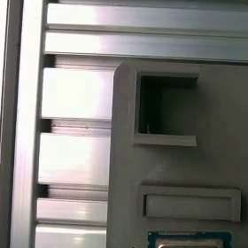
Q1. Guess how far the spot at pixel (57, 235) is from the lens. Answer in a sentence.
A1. The camera sees the spot at pixel (57, 235) at a depth of 22.0 cm.

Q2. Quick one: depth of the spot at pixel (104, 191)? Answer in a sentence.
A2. The distance between the lens and the spot at pixel (104, 191) is 21.7 cm.

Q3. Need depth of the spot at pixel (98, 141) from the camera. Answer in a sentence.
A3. The camera's distance to the spot at pixel (98, 141) comes out to 21.7 cm.

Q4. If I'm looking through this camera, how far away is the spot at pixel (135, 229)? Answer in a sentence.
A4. The distance between the lens and the spot at pixel (135, 229) is 20.5 cm.

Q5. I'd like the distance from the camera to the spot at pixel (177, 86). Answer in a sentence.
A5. In this image, the depth of the spot at pixel (177, 86) is roughly 19.9 cm.

